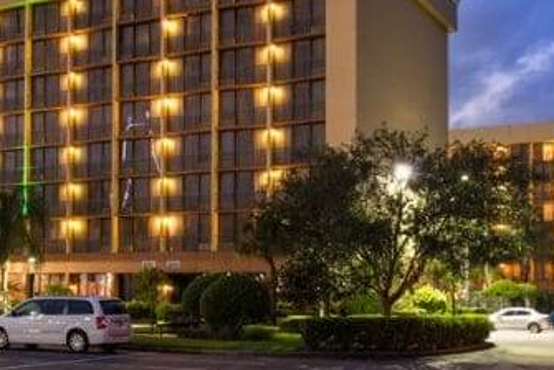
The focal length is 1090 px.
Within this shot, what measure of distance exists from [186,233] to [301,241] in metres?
39.9

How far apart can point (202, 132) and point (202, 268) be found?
32.6ft

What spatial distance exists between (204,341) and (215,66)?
42.1 meters

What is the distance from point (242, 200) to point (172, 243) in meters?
6.43

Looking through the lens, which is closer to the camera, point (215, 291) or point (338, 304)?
point (215, 291)

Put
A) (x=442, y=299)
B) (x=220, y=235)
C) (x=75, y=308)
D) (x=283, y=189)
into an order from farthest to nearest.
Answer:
1. (x=220, y=235)
2. (x=442, y=299)
3. (x=283, y=189)
4. (x=75, y=308)

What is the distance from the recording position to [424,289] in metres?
66.3

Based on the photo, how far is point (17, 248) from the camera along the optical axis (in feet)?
180

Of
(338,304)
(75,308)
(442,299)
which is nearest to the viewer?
(75,308)

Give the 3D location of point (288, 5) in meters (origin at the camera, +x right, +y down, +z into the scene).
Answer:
(0.83, -12.68, 77.50)

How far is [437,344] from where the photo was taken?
38126 mm

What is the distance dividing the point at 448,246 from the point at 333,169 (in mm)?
4681

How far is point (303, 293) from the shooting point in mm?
46475

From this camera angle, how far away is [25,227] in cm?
5482

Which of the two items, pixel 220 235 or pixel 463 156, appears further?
pixel 220 235

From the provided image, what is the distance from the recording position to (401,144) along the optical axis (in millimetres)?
40426

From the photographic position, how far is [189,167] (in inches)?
3147

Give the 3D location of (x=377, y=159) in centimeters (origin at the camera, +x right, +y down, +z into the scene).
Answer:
(359, -95, 4045)

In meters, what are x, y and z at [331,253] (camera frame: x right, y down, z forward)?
(1.85, 2.37, 39.12)

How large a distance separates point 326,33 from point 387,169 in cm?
3677

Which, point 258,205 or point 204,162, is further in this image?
point 204,162

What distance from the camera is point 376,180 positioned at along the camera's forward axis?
39.4 m

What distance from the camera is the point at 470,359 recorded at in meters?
35.9
